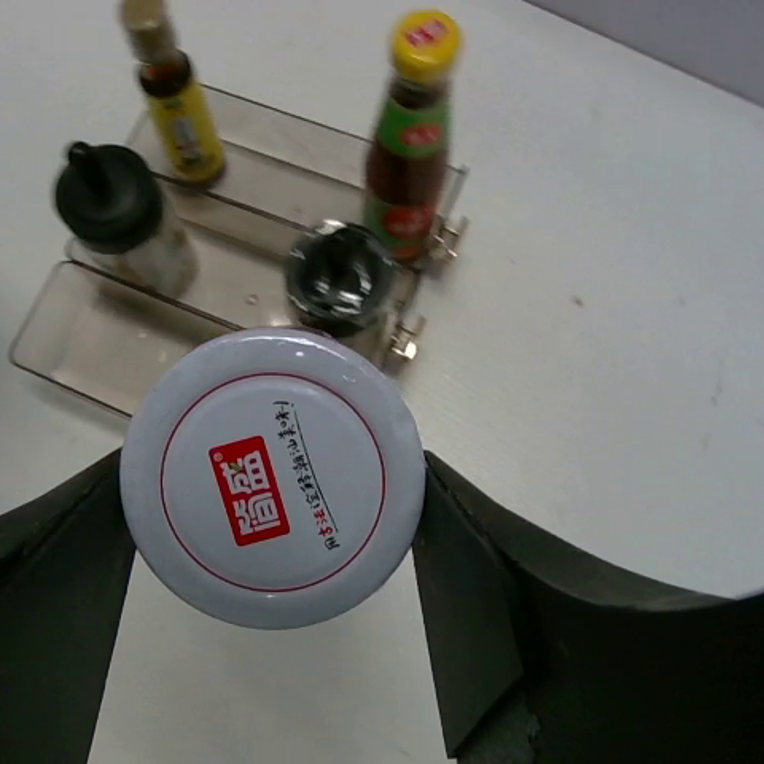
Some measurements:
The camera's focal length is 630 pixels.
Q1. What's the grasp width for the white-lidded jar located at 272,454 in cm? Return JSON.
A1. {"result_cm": 5.9}

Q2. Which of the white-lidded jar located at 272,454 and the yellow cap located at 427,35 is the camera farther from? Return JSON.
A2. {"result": "yellow cap"}

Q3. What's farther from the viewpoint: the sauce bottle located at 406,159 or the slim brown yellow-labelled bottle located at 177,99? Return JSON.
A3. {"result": "slim brown yellow-labelled bottle"}

